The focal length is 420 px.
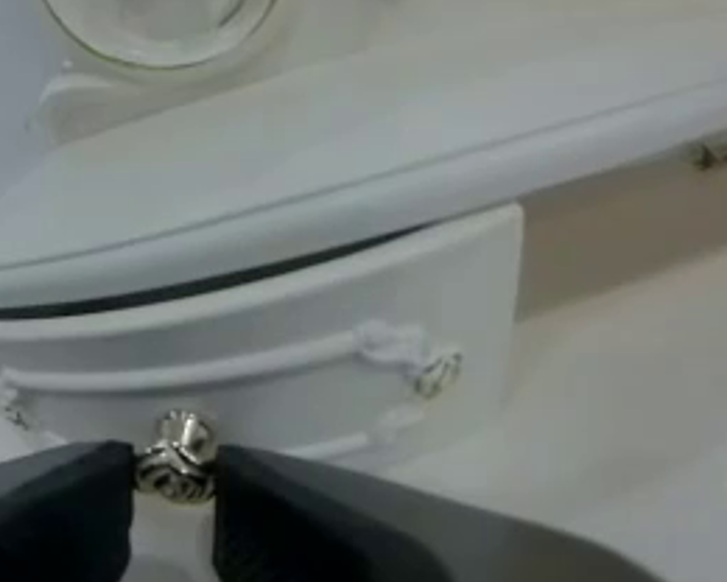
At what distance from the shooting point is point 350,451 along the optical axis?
0.409 ft

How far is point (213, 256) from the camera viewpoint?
0.269 feet

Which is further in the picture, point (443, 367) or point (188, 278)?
point (443, 367)

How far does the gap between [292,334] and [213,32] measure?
5.80 inches

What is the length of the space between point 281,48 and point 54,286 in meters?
0.15

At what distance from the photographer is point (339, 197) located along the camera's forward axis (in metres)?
0.08

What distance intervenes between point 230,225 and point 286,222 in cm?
1.1

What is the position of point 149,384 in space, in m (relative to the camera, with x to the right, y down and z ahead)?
(-0.053, 0.026, 0.098)

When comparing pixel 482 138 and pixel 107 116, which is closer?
pixel 482 138

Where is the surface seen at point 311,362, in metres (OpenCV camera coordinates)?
(-0.012, 0.018, 0.106)

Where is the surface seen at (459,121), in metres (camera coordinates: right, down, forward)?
(0.024, -0.038, 0.100)

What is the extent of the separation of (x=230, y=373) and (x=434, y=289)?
54mm

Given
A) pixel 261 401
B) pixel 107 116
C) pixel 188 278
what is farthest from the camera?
pixel 107 116

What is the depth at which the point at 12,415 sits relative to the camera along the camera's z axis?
9.8 centimetres

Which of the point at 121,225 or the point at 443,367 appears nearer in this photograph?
the point at 121,225

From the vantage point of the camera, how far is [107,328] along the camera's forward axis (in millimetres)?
91

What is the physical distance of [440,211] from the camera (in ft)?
0.29

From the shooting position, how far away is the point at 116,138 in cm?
16.1

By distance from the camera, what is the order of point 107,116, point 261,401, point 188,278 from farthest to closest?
point 107,116
point 261,401
point 188,278

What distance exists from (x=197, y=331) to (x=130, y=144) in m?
0.10

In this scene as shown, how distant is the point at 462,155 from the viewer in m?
0.09

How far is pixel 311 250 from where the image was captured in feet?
0.28

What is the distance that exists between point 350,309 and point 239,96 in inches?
4.86
